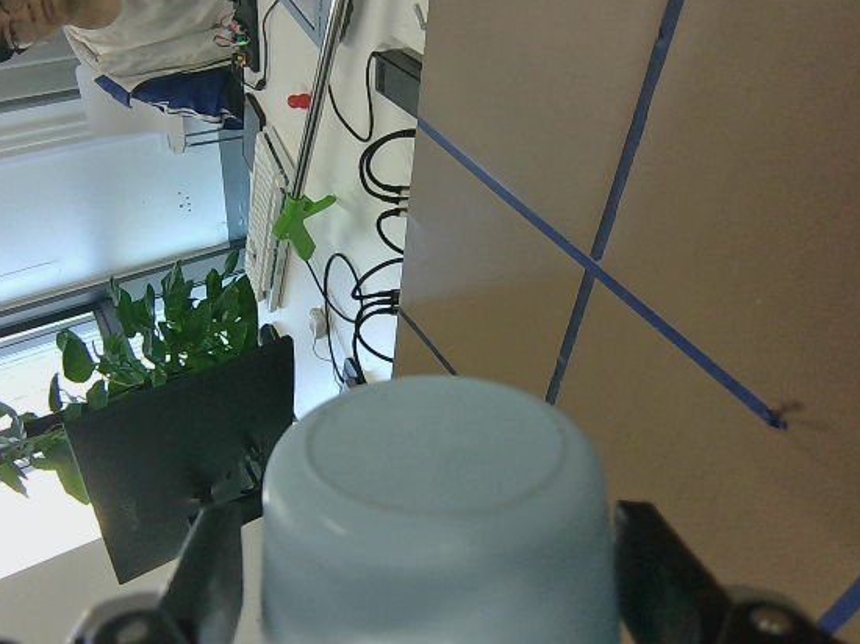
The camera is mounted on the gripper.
Query: Is the light blue cup positioned less than 3 centimeters from the arm's fingertips? True or false?
Result: false
